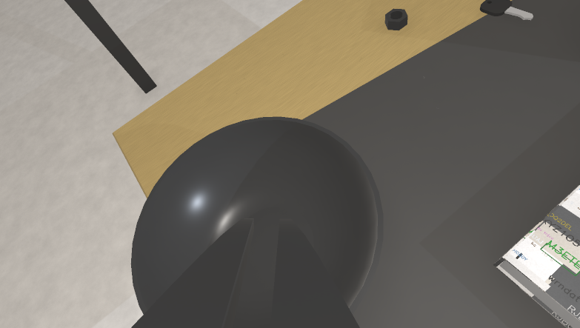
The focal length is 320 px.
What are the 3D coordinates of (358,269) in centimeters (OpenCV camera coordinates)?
(4.0, 6.2, 19.0)

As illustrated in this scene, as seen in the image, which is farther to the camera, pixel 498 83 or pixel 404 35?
pixel 404 35

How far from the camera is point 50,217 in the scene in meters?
1.112

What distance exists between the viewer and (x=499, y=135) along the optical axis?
9.63 inches

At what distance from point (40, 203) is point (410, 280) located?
4.477ft

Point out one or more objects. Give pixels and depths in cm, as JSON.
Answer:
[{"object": "nut", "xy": [396, 19], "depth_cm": 32.0}, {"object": "key", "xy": [502, 7], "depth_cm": 30.5}]

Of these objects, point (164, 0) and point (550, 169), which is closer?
point (550, 169)

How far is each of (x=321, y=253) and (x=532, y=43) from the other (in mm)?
255

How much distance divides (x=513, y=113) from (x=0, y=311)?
1356 millimetres

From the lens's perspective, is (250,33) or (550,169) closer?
(550,169)

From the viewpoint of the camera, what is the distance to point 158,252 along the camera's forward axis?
0.216m

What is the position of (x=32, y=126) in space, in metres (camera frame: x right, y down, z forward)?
(-1.121, -0.160, 1.403)

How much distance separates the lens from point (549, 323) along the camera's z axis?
0.593 feet

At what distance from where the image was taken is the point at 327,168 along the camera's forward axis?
23.2cm

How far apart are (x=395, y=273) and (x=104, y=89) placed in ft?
5.103

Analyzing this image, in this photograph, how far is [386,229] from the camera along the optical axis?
22.8 cm

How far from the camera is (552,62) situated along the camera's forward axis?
0.266m

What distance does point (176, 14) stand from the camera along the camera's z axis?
1603mm
